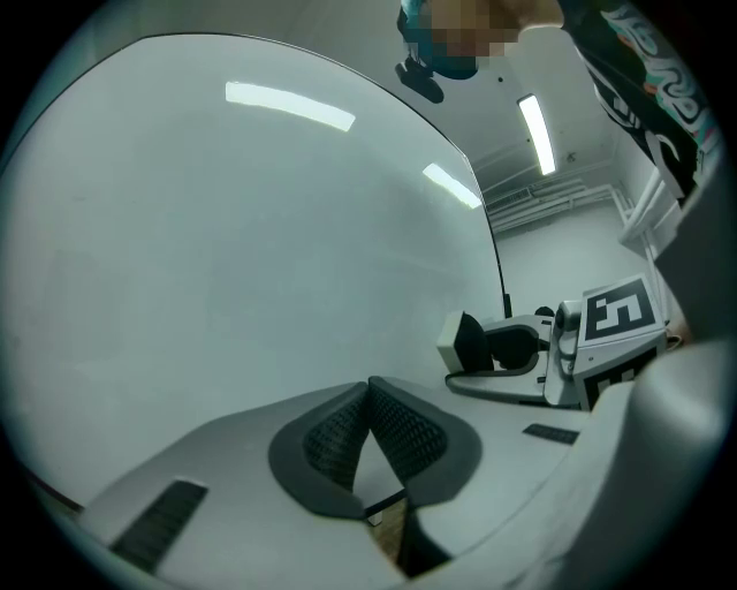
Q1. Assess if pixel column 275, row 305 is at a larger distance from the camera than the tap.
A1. not found

Q2. Give me the depth of the eraser.
A2. around 14.9 cm

Q3. I want the one farther from the camera, pixel column 232, row 154 or pixel column 441, row 207.
A3. pixel column 441, row 207

